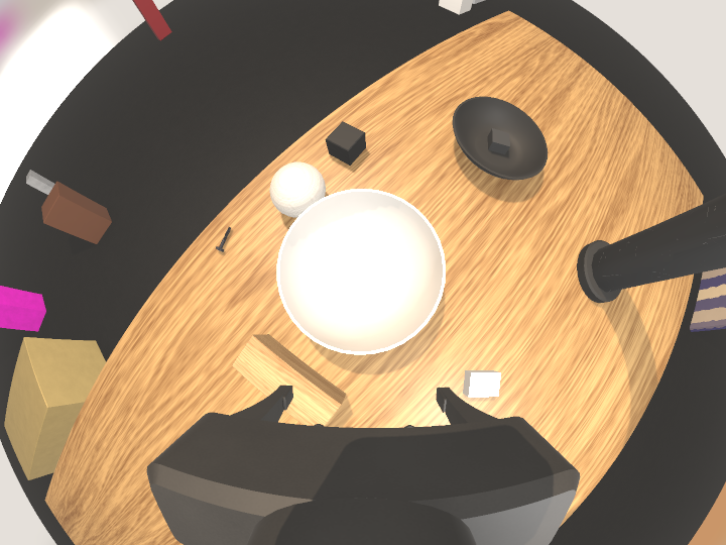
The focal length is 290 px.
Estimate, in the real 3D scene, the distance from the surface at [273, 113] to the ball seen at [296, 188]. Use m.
1.377 metres

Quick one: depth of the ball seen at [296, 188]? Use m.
0.295 metres

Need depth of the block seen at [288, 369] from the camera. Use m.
0.269 metres

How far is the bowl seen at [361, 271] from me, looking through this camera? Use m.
0.335 metres

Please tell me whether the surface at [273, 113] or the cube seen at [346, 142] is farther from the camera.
the surface at [273, 113]

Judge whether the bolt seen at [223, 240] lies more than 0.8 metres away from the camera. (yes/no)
no

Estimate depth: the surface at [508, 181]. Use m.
0.356 metres

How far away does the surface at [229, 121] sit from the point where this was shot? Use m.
1.363 metres

